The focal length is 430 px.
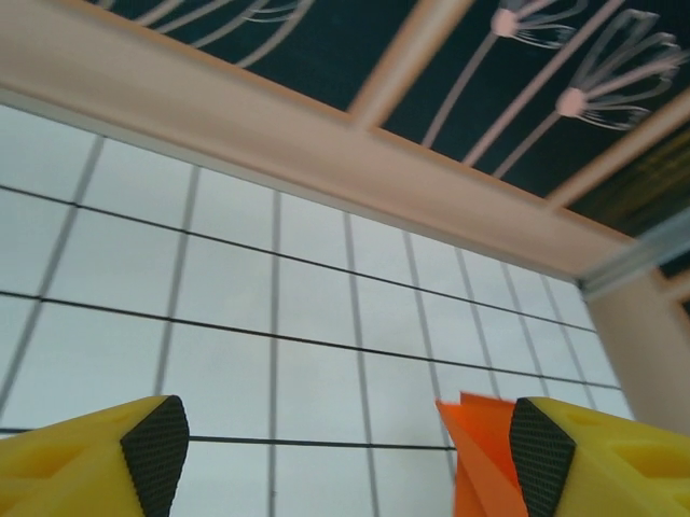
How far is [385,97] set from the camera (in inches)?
19.12

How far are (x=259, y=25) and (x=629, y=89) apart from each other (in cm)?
43.3

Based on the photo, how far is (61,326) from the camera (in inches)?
13.22

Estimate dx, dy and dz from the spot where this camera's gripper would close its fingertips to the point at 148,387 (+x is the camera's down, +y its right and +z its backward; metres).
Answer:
(0.068, -0.159, -0.250)

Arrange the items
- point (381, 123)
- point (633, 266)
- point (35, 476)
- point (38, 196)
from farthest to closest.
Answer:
1. point (633, 266)
2. point (381, 123)
3. point (38, 196)
4. point (35, 476)

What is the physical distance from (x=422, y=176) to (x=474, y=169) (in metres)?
0.073

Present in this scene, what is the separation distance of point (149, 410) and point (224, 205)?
0.423 meters

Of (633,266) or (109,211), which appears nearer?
(109,211)

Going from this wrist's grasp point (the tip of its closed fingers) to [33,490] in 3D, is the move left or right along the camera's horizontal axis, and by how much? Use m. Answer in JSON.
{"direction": "left", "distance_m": 0.043}

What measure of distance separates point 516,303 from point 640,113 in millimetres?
304

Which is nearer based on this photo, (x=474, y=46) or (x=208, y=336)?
(x=208, y=336)

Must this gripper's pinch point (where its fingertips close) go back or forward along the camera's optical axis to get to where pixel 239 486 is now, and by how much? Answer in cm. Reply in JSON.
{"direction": "forward", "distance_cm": 24.4}

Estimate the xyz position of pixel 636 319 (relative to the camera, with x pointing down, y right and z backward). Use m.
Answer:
(0.106, 0.534, -0.767)

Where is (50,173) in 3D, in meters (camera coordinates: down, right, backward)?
(-0.082, -0.277, -0.399)

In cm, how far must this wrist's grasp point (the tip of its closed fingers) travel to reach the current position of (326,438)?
32.9

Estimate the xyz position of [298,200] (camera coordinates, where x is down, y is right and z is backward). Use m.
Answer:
(-0.077, -0.057, -0.547)

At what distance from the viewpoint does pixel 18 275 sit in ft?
1.117

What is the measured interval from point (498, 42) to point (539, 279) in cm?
43.5

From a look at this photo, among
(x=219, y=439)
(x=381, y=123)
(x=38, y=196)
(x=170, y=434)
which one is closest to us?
(x=170, y=434)

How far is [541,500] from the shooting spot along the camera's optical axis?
0.266ft

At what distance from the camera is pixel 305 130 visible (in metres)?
0.514

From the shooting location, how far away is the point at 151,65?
43.2cm

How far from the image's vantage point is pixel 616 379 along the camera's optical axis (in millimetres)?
693

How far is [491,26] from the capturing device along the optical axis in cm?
42.8

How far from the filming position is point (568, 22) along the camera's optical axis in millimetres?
430

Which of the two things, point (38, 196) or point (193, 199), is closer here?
point (38, 196)

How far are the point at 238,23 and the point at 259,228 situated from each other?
0.687ft
